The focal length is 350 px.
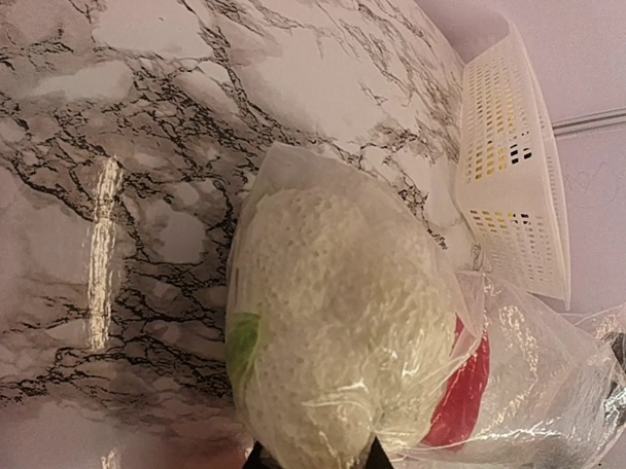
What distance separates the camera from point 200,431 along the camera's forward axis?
0.405ft

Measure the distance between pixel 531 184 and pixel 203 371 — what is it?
0.274 meters

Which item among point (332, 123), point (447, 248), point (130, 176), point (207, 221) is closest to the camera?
point (130, 176)

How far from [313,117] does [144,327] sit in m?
0.145

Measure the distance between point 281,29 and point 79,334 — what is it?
0.629 feet

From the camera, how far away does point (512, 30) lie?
0.377 metres

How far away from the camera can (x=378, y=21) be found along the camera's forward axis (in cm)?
28.0

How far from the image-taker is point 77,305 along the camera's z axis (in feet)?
0.323

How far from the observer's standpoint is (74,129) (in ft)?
0.336

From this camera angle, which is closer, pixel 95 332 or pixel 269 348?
pixel 269 348

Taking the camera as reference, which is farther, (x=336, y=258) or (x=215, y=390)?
(x=215, y=390)

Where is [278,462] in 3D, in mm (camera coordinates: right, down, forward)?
(-7, 48, 62)

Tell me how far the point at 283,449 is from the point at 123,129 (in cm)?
12.1

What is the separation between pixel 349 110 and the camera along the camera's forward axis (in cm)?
22.3

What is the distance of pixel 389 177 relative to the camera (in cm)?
25.0

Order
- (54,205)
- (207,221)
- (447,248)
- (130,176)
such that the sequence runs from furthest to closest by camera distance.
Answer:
(447,248) → (207,221) → (130,176) → (54,205)

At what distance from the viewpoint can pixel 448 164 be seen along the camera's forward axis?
0.342 metres

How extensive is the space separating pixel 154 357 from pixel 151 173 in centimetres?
7.1

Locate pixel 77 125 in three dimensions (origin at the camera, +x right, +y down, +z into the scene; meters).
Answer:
(-0.086, -0.040, 0.103)

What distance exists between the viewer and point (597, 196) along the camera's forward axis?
63.9 cm

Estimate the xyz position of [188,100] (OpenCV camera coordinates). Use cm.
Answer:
(-5.4, -5.9, 13.9)

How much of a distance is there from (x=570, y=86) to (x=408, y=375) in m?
0.776
